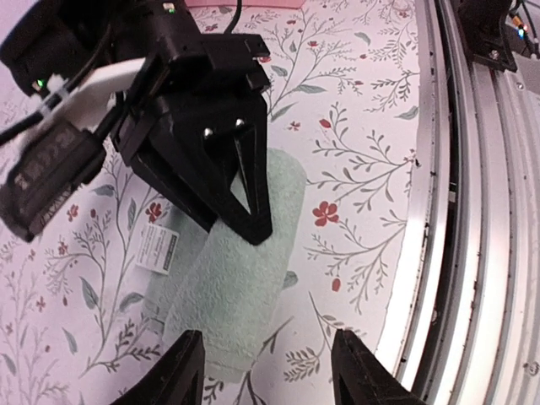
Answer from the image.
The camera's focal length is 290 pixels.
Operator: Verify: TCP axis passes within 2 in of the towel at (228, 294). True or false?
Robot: true
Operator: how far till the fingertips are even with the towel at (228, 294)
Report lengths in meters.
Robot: about 0.04 m
